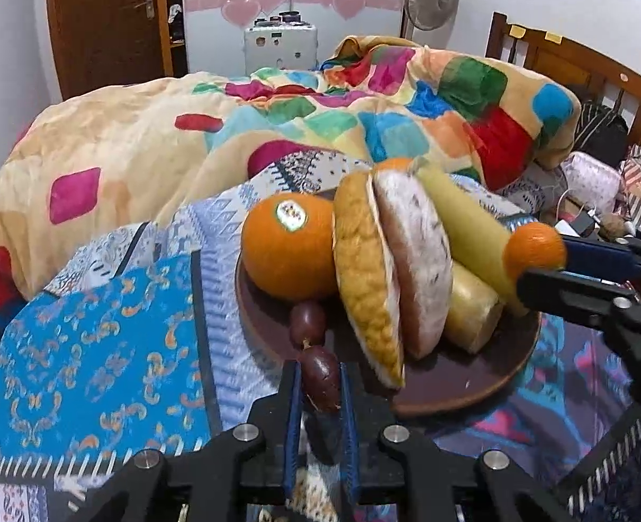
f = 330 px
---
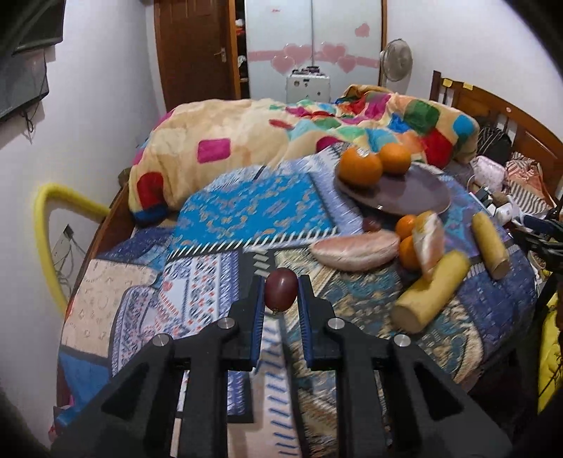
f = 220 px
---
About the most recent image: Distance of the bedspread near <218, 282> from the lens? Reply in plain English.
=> 20.1 centimeters or so.
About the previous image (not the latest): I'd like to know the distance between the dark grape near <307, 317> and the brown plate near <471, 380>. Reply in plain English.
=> I get 8.8 centimeters.
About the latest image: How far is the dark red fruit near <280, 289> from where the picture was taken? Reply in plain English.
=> Approximately 10.9 centimeters.
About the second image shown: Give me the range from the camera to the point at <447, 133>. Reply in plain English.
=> It's 52.4 centimeters away.
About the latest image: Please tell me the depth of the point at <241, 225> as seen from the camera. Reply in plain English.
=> The depth is 26.5 centimeters.
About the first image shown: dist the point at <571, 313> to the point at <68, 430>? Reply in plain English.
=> Somewhere around 25.4 centimeters.
